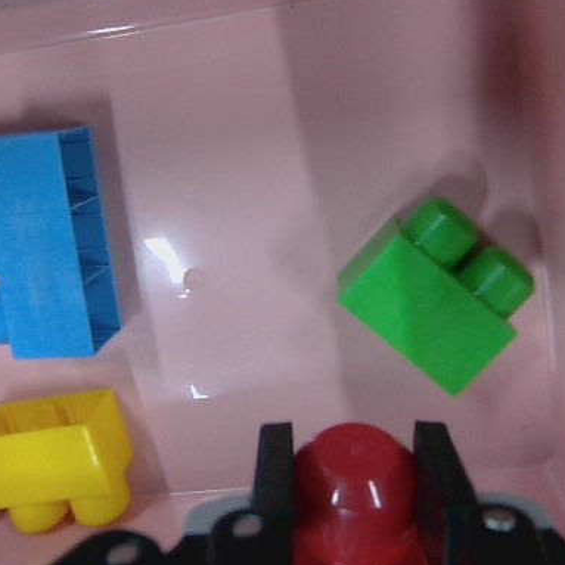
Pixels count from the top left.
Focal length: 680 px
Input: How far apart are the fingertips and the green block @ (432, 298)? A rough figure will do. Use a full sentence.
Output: The Euclidean distance from the gripper fingertips to the green block @ (432, 298) is 5 in.
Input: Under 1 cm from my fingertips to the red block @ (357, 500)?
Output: No.
